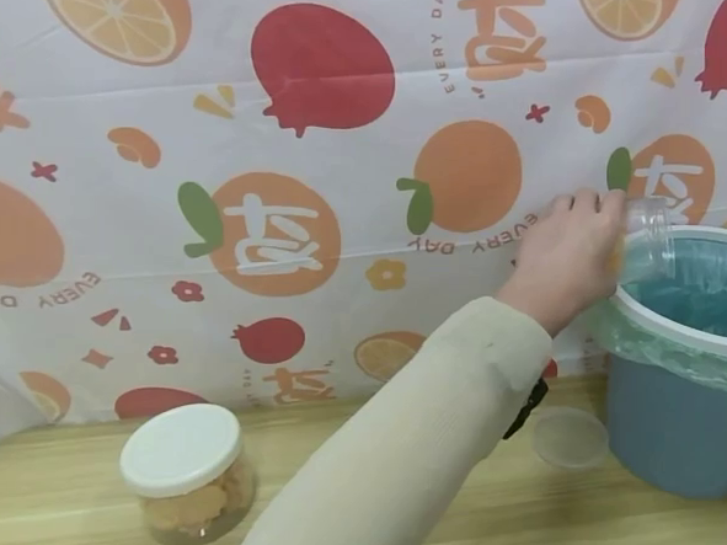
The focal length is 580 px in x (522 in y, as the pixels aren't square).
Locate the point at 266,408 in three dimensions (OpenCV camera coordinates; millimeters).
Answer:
(-112, 181, 754)

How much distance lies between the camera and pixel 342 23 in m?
0.46

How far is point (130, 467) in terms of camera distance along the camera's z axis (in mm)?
567

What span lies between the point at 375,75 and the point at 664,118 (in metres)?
0.30

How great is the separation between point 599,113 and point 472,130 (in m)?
0.13

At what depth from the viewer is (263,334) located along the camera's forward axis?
66.6 cm

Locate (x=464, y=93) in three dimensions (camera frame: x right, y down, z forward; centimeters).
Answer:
(9.0, -17.8, 50.1)

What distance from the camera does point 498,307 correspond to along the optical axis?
0.36 metres

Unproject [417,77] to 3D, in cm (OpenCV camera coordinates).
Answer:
(4.6, -18.8, 49.0)

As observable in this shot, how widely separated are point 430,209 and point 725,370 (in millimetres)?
306

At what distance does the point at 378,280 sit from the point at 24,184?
324mm

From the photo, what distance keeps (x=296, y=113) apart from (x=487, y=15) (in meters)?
0.19

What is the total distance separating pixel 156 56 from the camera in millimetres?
479

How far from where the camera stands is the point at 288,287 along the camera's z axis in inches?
24.51

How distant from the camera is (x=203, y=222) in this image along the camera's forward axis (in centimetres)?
57.0

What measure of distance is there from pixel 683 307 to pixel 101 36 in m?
0.63

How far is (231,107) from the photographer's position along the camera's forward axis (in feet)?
1.65

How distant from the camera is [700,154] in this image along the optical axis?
566mm
